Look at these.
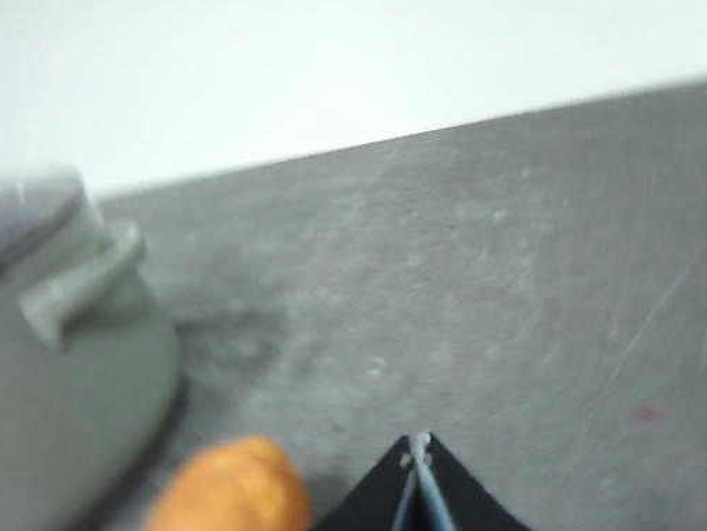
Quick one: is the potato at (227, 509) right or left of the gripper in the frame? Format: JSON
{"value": "left"}

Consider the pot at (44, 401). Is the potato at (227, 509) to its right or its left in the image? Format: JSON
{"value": "right"}

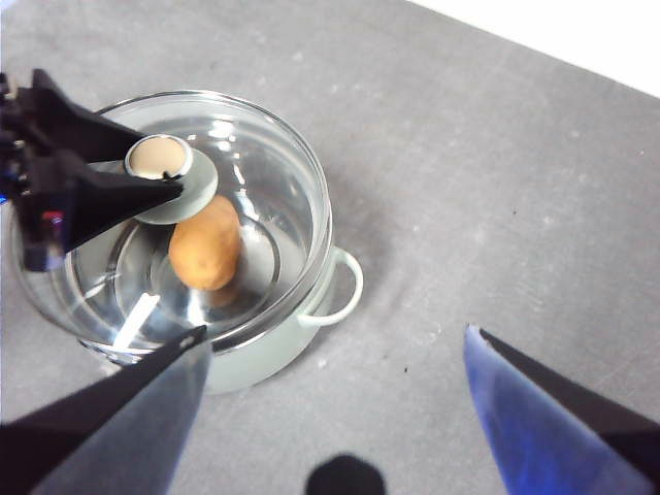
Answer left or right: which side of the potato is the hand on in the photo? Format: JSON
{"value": "right"}

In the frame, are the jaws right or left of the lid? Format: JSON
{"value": "right"}

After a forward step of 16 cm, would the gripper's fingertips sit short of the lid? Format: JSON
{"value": true}

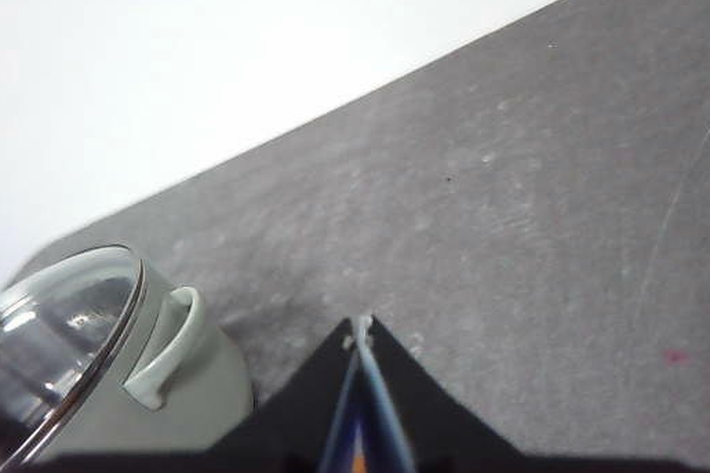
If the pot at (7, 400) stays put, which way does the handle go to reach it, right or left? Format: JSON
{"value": "left"}

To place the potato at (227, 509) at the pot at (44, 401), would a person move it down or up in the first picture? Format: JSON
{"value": "up"}

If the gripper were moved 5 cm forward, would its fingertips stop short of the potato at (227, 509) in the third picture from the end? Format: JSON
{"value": true}

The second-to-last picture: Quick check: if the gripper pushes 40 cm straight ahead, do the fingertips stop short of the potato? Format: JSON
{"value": false}

